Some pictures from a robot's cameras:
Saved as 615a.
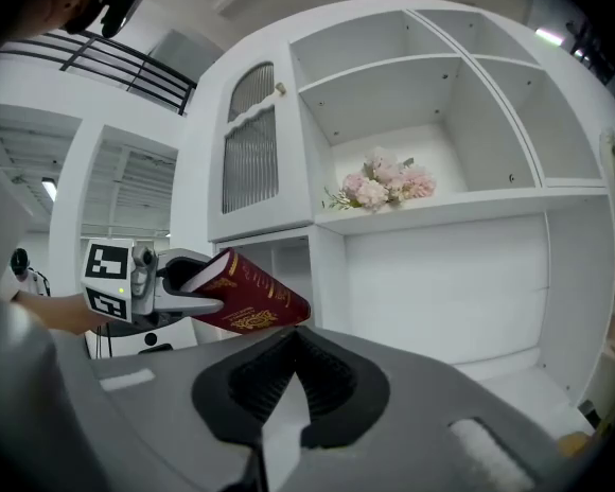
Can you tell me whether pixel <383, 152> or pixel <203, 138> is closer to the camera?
Pixel <383, 152>.

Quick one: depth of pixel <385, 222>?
29.7cm.

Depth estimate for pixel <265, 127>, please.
31.6cm.

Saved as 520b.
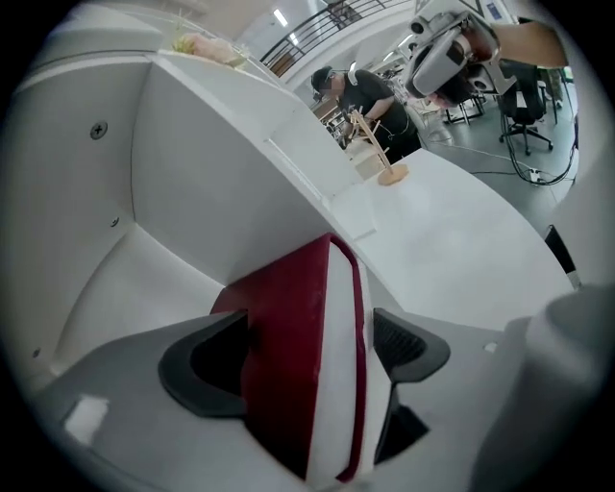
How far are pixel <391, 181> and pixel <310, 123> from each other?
45.3cm.

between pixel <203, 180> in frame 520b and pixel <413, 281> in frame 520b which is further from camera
Pixel <413, 281> in frame 520b.

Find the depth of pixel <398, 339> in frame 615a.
40.1cm.

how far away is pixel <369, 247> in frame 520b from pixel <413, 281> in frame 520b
17.9cm.

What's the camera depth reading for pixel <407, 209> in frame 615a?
20.7cm.

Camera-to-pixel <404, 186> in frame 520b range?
48.8cm.

